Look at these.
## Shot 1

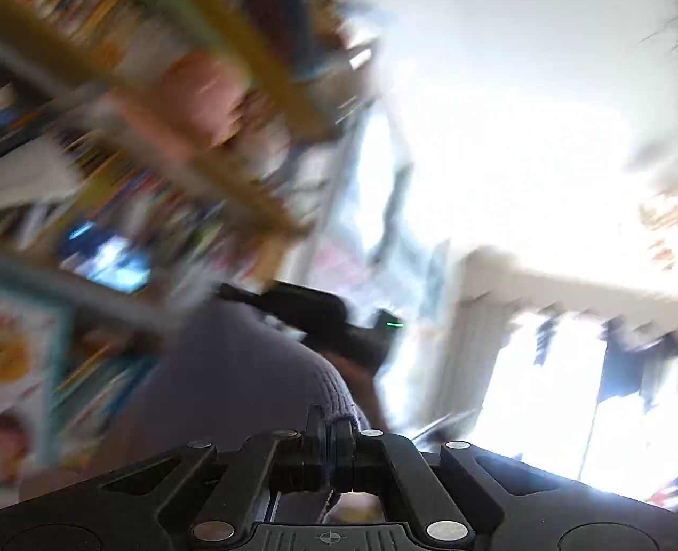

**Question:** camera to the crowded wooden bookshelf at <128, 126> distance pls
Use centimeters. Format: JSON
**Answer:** {"value_cm": 53.1}

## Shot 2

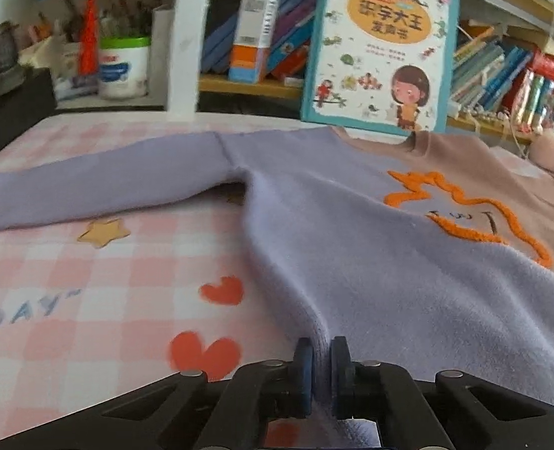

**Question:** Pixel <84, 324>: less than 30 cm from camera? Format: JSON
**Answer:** {"value": true}

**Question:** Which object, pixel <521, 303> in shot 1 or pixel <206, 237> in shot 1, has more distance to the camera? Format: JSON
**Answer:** {"value": "pixel <521, 303> in shot 1"}

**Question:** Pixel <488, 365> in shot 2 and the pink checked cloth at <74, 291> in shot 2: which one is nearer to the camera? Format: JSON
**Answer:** {"value": "pixel <488, 365> in shot 2"}

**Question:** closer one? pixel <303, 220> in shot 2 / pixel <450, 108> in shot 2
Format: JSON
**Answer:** {"value": "pixel <303, 220> in shot 2"}

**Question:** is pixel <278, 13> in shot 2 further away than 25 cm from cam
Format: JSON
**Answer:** {"value": true}

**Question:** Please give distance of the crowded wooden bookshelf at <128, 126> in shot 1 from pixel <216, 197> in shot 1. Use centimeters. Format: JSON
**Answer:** {"value_cm": 26.7}

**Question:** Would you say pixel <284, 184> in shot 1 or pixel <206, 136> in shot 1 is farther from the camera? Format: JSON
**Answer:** {"value": "pixel <284, 184> in shot 1"}

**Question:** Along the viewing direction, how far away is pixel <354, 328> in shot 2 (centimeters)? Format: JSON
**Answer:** {"value_cm": 16.8}

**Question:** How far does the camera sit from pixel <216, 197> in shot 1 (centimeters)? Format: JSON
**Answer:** {"value_cm": 77.4}

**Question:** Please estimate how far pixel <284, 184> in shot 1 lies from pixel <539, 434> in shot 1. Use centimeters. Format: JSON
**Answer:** {"value_cm": 265.7}

